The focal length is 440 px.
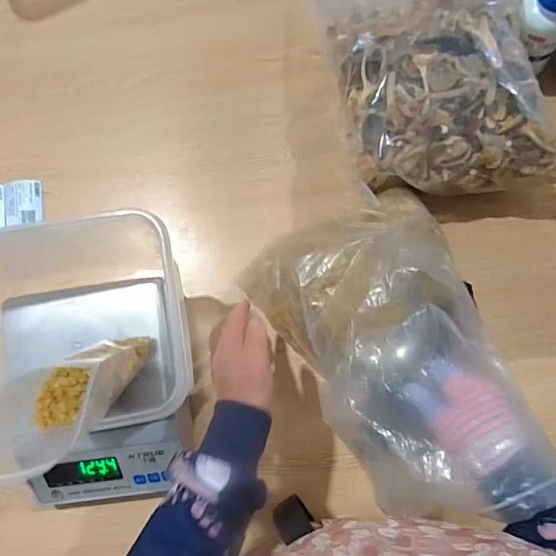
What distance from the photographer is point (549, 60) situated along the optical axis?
0.59m

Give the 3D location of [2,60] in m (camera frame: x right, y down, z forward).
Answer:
(-0.370, -0.282, 0.658)

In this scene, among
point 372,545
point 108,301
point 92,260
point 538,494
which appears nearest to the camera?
point 372,545

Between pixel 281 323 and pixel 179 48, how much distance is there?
1.340 ft

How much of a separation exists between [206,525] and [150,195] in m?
0.42

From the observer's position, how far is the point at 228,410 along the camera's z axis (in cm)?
36.7

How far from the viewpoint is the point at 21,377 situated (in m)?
0.47

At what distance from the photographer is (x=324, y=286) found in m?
0.46

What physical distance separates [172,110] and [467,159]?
379 millimetres

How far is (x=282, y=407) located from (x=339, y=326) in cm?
15.0

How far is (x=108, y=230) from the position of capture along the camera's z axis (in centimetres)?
54.0

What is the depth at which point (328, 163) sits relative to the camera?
0.58m

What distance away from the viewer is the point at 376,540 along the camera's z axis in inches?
10.44

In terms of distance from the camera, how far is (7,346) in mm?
477

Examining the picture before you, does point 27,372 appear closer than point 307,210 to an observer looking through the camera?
Yes

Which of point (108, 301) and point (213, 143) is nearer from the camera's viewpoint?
point (108, 301)

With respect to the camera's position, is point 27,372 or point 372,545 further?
point 27,372

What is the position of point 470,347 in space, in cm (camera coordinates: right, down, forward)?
(19.1, 7.2, 42.5)

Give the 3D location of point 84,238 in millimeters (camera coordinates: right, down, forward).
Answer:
(-224, -38, 529)

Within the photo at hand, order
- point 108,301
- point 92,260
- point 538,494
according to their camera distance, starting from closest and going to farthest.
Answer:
point 538,494, point 108,301, point 92,260

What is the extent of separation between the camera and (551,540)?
0.31m

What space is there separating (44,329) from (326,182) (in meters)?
0.37

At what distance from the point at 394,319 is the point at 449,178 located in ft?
0.57
